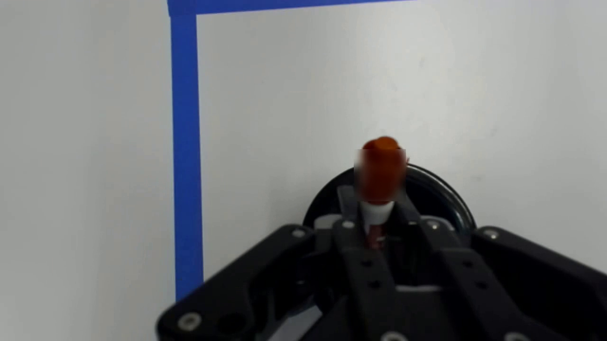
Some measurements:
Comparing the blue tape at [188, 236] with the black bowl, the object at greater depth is the blue tape.
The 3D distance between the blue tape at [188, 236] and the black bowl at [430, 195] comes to 20.0 centimetres.
